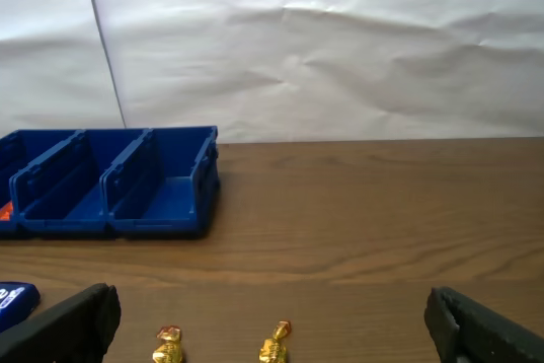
Should the TCP slide left or right to align with the blue wrapper? Format: JSON
Answer: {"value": "left"}
How far does the hand need to go straight ahead to be even with the blue wrapper in metres? Format: JSON
Answer: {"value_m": 0.116}
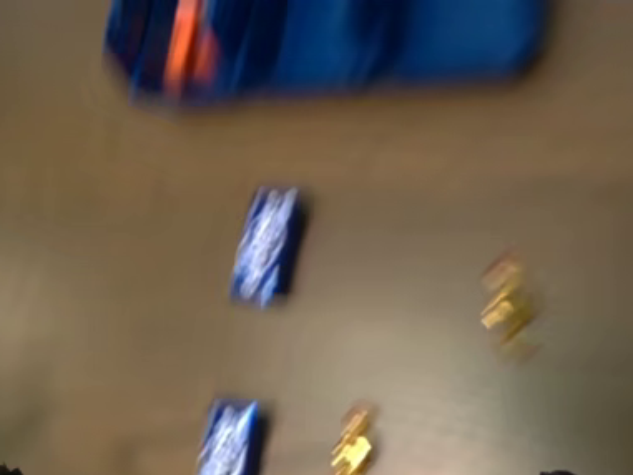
Should the TCP slide left or right to align with the blue mint box at (x=266, y=256)? Format: JSON
Answer: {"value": "left"}
How far does the hand need to go straight ahead to be even with the blue mint box at (x=266, y=256) in metres? Format: JSON
Answer: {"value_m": 0.261}
